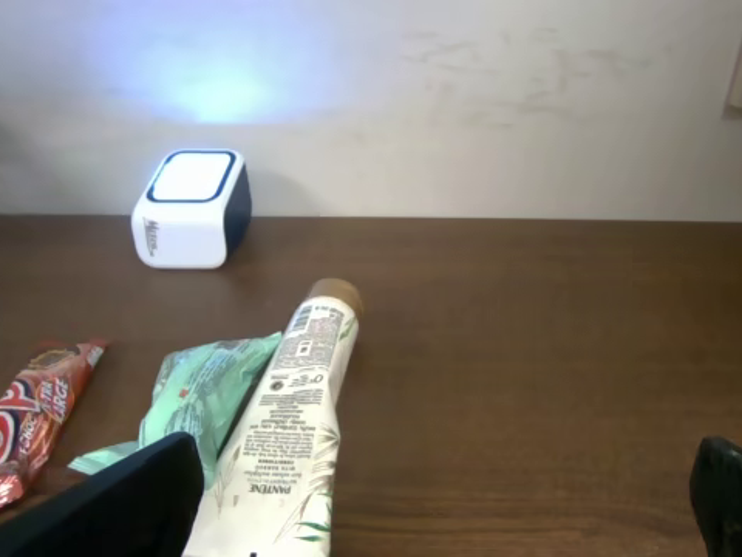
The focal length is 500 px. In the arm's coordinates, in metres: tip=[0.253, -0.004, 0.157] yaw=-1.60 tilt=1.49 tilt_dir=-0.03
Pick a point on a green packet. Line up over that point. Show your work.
Green packet: at (209, 373)
Going straight down, the gripper lands: below the image
Offset right in the image ≈ -0.138 m
Offset up in the image ≈ 0.163 m
Image right, in the arm's axes = (cos(yaw), sin(yaw)) = (cos(-1.60), sin(-1.60)) = (-0.029, -1.000)
Image up, in the arm's axes = (-sin(yaw), cos(yaw)) = (1.000, -0.029)
Move = offset right × image right + offset up × image up = -0.138 × (-0.029, -1.000) + 0.163 × (1.000, -0.029) = (0.167, 0.133) m
New position = tip + move = (0.253, -0.004) + (0.167, 0.133) = (0.420, 0.129) m
Length of the move = √(0.167² + 0.133²) = 0.213 m
Already lined up (within 0.02 m)? 0.213 ≥ 0.02, so no
